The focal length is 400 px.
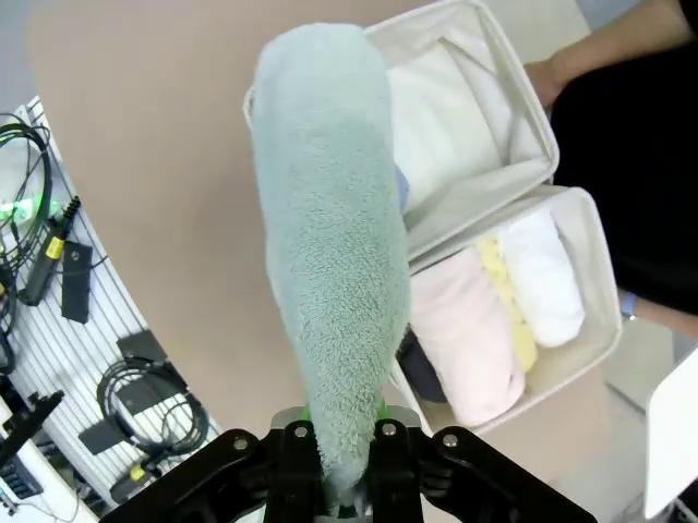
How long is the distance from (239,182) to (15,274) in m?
0.531

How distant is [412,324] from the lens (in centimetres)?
40.5

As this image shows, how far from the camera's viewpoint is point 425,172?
483 mm

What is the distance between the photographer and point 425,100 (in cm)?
46.3

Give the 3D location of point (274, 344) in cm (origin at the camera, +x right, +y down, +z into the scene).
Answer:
(-10.2, 10.1, 52.4)

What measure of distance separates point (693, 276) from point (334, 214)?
18.59 inches

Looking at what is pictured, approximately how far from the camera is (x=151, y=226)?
47.5cm

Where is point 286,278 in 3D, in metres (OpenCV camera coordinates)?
(-0.020, 0.003, 0.124)

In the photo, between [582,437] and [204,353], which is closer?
[204,353]

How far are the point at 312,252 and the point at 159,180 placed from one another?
16.90 inches

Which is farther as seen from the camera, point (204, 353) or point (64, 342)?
point (64, 342)

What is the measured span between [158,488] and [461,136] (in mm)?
495

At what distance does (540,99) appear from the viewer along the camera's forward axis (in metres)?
0.553

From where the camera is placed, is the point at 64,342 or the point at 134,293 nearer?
the point at 134,293

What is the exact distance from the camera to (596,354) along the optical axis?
43.1cm

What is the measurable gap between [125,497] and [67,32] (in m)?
0.917

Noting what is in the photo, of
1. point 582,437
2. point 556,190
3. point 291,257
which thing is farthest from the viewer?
point 582,437

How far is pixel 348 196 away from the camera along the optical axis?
12.9 cm

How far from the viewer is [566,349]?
1.548 ft

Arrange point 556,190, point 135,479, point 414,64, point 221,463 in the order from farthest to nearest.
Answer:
point 135,479, point 414,64, point 556,190, point 221,463

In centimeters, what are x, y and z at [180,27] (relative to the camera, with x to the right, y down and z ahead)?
(-22.4, -32.0, 42.0)

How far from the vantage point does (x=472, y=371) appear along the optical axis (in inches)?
15.47

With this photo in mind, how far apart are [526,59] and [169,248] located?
1468 millimetres
